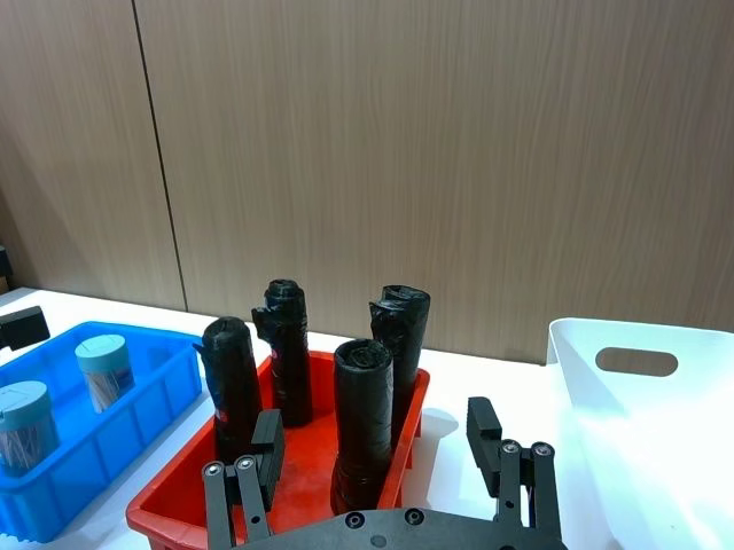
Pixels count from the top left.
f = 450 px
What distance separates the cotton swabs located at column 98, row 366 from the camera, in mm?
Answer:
477
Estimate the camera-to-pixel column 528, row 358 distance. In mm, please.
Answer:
610
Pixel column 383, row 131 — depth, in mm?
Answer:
560
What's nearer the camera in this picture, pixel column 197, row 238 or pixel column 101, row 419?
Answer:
pixel column 101, row 419
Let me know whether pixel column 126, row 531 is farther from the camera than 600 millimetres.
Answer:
nope
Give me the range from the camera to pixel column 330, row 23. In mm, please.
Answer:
534
